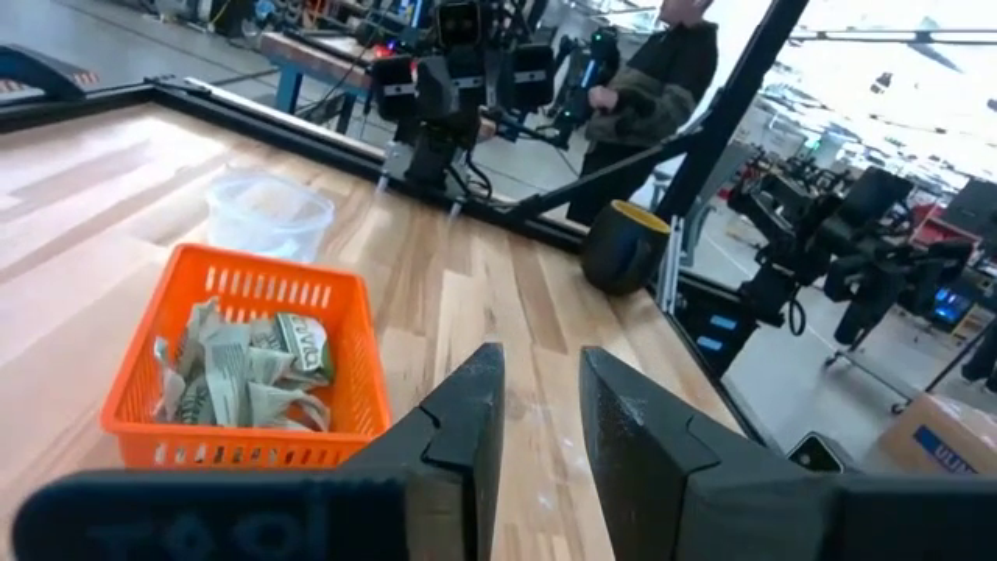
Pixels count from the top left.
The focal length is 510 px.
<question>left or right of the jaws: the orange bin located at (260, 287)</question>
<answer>left</answer>
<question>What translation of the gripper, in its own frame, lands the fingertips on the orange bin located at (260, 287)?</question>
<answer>left by 6.4in / down by 2.1in / forward by 7.9in</answer>
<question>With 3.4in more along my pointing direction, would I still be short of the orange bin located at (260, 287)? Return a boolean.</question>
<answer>true</answer>
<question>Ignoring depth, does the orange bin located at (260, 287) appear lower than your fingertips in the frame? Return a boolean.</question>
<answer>false</answer>
